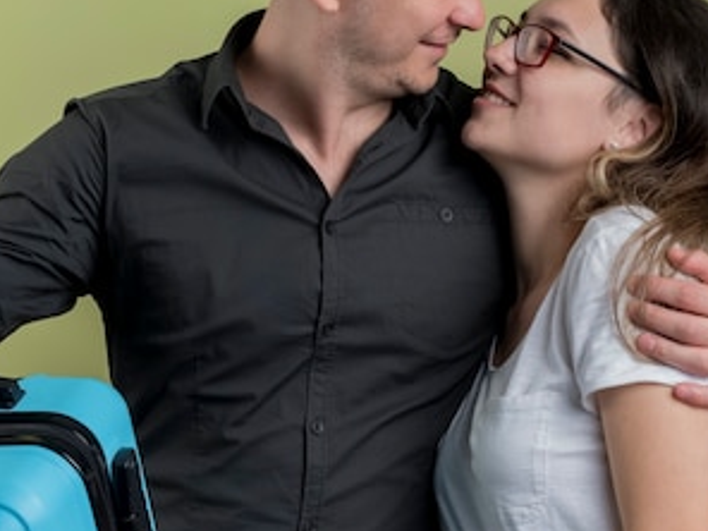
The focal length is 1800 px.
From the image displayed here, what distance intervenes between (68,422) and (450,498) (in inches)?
20.0

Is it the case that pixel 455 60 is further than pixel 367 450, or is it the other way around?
pixel 455 60

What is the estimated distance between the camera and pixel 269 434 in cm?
177

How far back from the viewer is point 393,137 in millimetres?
1838

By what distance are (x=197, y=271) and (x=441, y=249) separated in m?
0.25

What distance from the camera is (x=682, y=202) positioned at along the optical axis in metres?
1.67

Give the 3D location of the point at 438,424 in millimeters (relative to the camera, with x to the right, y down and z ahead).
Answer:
(86, 161, 1824)

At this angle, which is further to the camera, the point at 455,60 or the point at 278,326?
the point at 455,60

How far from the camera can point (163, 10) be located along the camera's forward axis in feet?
7.36

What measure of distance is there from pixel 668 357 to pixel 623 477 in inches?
4.2

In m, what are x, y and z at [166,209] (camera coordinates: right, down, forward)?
(-0.19, -0.06, 1.79)

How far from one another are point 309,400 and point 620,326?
0.37 m

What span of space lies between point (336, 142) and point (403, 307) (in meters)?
0.18

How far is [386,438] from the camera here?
5.88ft

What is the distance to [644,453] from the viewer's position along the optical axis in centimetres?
151

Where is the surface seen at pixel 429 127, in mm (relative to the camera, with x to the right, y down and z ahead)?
(79, -145, 1885)

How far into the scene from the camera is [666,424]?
1.51 metres

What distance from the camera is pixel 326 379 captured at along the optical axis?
1777mm

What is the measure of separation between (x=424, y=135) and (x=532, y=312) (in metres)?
0.24

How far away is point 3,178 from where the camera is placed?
1.79 m
